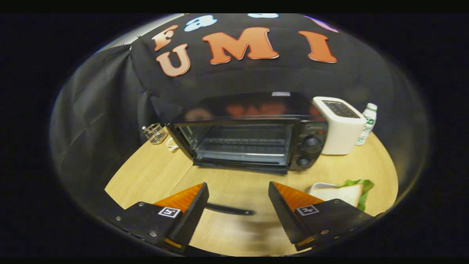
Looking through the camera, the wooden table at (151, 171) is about 44.0 cm away.
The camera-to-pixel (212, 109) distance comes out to 32.8 cm.
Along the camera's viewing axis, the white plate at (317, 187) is 24.0 cm out.
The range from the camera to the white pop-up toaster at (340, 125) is 23.7 cm.
